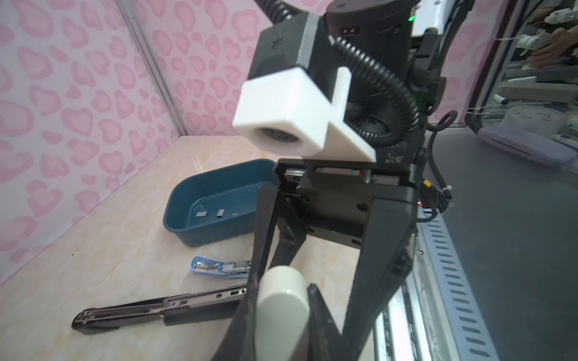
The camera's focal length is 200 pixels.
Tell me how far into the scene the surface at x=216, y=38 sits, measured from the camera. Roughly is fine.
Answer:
65 cm
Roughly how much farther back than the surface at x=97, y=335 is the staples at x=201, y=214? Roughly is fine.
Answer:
16 cm
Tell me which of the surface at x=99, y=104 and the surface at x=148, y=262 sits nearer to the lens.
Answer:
the surface at x=148, y=262
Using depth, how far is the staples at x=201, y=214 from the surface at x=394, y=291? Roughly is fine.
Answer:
43 cm
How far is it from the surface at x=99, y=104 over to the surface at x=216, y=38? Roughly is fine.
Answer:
40 cm
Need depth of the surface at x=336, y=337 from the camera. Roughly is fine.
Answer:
6 cm
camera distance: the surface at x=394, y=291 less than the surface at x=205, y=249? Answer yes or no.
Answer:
yes
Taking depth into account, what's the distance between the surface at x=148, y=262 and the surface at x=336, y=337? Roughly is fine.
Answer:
45 cm
